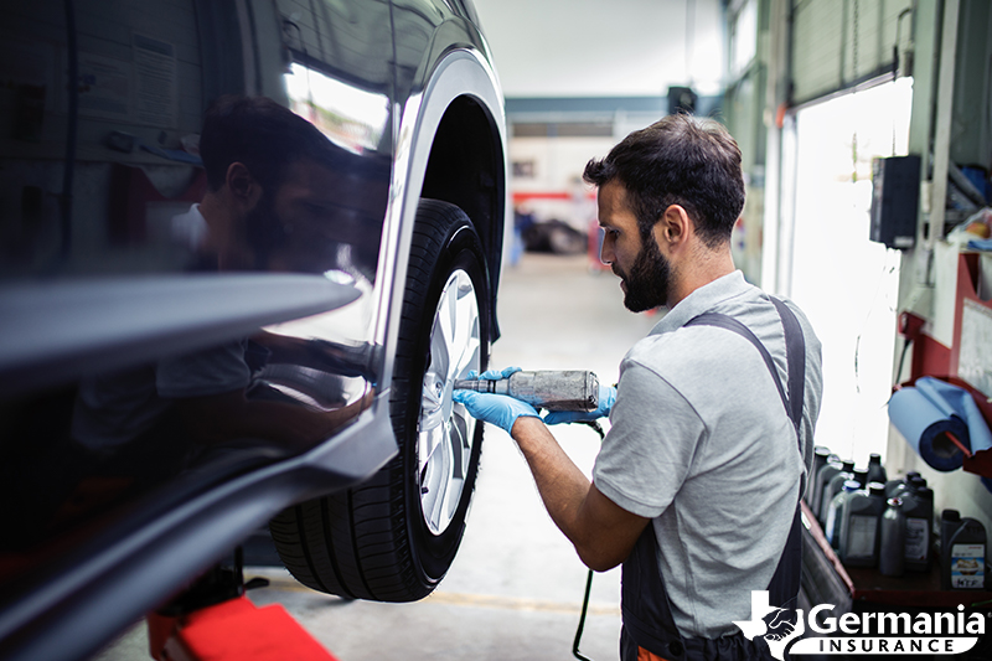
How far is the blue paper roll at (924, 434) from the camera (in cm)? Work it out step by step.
Edge pixels: (888, 404), (962, 458)
Physical size ≈ 26.8 cm
Size in the image = √((962 - 888)² + (458 - 404)²) = 92 px
Focal length ≈ 740 px
Distance from the camera = focal length · physical size / size in the image = 740 · 26.8 / 92 = 215.6 cm
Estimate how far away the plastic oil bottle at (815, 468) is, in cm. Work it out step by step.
Edge pixels: (823, 446), (805, 503)
Physical size ≈ 24.0 cm
Size in the image = √((823 - 805)² + (503 - 446)²) = 60 px
Distance from the camera = focal length · physical size / size in the image = 740 · 24.0 / 60 = 296.0 cm
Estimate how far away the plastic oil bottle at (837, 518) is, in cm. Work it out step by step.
Edge pixels: (854, 479), (831, 546)
Physical size ≈ 24.6 cm
Size in the image = √((854 - 831)² + (546 - 479)²) = 71 px
Distance from the camera = focal length · physical size / size in the image = 740 · 24.6 / 71 = 256.4 cm
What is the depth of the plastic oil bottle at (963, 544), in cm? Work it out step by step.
Edge pixels: (955, 509), (955, 588)
Physical size ≈ 24.2 cm
Size in the image = 588 - 509 = 79 px
Distance from the camera = focal length · physical size / size in the image = 740 · 24.2 / 79 = 226.7 cm
